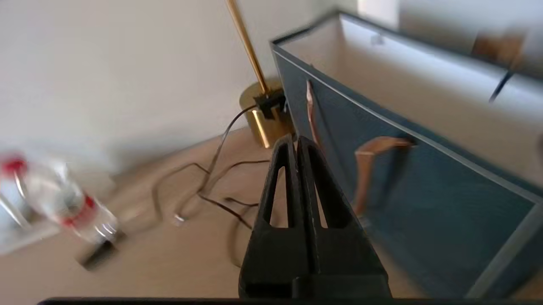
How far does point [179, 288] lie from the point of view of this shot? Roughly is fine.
0.40 metres.

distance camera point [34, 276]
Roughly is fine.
0.47 metres.

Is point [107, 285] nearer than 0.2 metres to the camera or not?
No.

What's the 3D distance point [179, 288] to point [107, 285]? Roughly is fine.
0.13 metres.

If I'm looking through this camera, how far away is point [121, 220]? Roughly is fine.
0.51 metres.

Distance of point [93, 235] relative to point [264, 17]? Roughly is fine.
0.52 metres.

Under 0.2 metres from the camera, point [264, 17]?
No.

